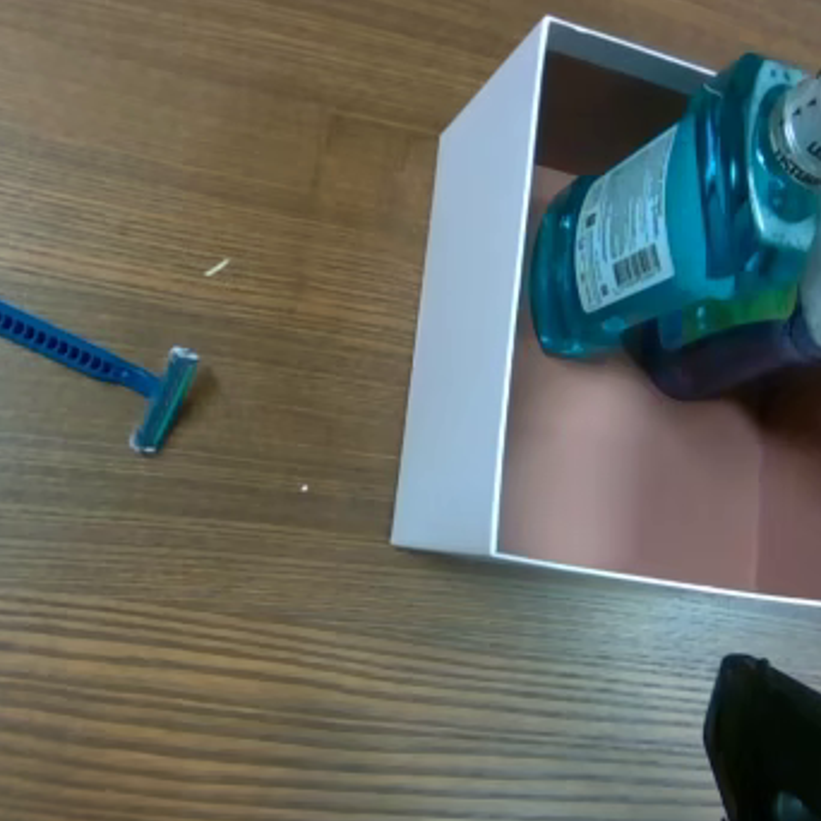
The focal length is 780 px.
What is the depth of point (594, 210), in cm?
30.5
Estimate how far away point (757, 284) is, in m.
0.249
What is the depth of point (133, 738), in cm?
29.2
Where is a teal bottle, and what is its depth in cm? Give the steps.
Location: (680, 231)
Edges: (682, 118), (798, 274)
Apparent span = sqrt((798 - 682)^2 + (274 - 118)^2) = 194 px
True span ≈ 6.4 cm
Distance = focal length * true span / apparent span = 780 * 6.4 / 194 = 25.7 cm
